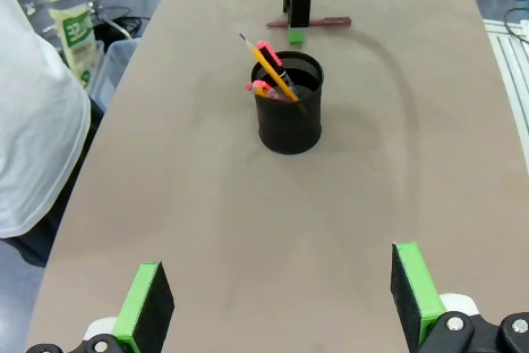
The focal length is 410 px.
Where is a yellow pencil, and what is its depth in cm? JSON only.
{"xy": [286, 89], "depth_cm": 44.9}
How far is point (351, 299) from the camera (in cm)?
40.8
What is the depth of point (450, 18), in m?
0.657
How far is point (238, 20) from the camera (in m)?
0.683
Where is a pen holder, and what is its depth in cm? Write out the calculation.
Position in the image: (290, 128)
Edges: (256, 101), (319, 104)
Span in pixels = √((319 − 256)² + (104 − 101)²) = 63 px
Actual span ≈ 7.2 cm
Depth = focal length × actual span ÷ span in pixels = 410 × 7.2 ÷ 63 = 46.9 cm
